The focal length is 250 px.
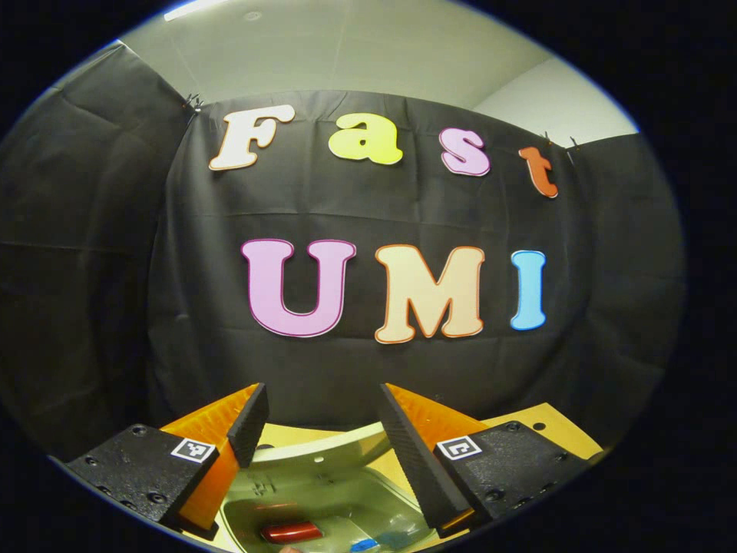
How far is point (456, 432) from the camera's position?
84 mm

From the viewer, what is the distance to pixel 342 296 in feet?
2.01

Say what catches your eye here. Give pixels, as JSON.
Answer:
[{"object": "red pop can", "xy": [291, 532]}, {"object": "open bin", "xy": [322, 507]}]

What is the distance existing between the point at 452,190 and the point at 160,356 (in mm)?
1082

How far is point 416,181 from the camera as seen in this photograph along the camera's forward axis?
64.3 cm

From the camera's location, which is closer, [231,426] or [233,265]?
[231,426]

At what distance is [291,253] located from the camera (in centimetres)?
59.4

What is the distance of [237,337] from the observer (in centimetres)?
57.9

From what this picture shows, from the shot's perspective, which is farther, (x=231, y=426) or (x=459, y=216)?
(x=459, y=216)

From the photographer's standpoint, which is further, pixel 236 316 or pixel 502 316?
pixel 502 316

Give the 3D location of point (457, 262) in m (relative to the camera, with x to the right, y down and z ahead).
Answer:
(0.253, -0.045, 0.656)

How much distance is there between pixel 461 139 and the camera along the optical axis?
64.4cm

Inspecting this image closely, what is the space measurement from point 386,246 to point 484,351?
0.47 m

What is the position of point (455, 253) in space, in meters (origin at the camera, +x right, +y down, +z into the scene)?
(0.249, -0.072, 0.656)

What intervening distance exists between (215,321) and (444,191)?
78.7 centimetres

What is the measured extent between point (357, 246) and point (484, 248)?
0.38 m

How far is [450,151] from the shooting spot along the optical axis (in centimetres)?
64.4

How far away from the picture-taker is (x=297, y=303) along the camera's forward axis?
0.60 meters
